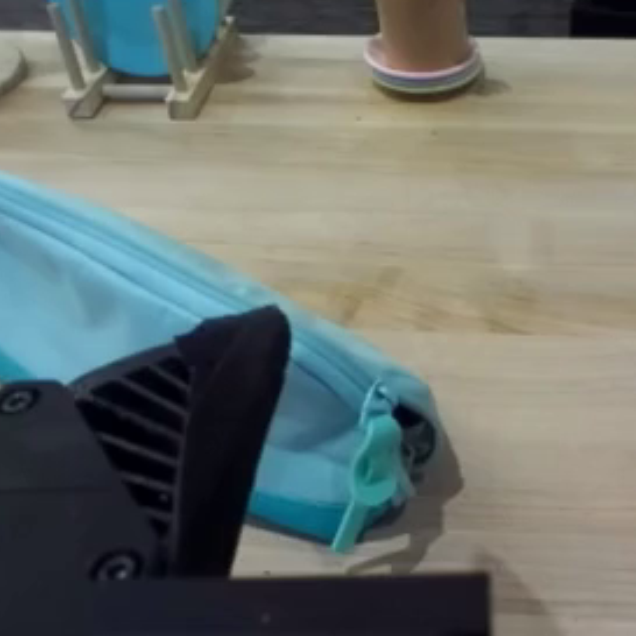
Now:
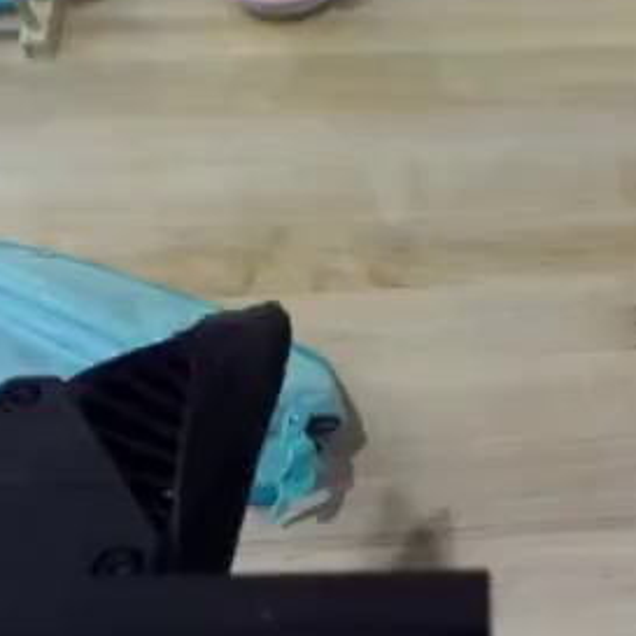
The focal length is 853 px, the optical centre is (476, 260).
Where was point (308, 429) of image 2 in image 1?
[395, 424]
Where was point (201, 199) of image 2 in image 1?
[312, 238]
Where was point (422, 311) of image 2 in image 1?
[541, 358]
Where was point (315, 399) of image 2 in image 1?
[408, 388]
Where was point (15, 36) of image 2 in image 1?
[163, 98]
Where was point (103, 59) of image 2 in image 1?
[240, 123]
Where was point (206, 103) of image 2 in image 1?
[332, 161]
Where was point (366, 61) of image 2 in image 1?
[499, 136]
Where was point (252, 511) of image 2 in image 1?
[314, 551]
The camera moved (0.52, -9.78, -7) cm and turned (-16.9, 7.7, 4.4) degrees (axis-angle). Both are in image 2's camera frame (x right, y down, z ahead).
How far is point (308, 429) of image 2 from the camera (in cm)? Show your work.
Match in image 1: (395, 424)
Lens distortion: small
Corrected for the turn = (395, 424) rotated by (16.9, -7.7, -4.4) degrees = (282, 181)
Disparity in y = 181 − 429 = -248 px
Pixels from centre = 181 − 260 = -79 px
Depth = (focal length × move down − pixels from centre × move ahead) / disparity = (853 × (-9.78) − (-79) × (-7)) / (-248) = (-8342.34 − 553) / (-248) = -8895.34 / (-248) = 35.9 cm
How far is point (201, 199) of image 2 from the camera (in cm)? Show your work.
Match in image 1: (312, 238)
Lens distortion: small
Corrected for the turn = (312, 238) rotated by (16.9, -7.7, -4.4) degrees = (165, -10)
Disparity in y = -10 − 199 = -209 px
Pixels from centre = -10 − 260 = -270 px
Depth = (focal length × move down − pixels from centre × move ahead) / disparity = (853 × (-9.78) − (-270) × (-7)) / (-209) = (-8342.34 − 1890) / (-209) = -10232.34 / (-209) = 49.0 cm
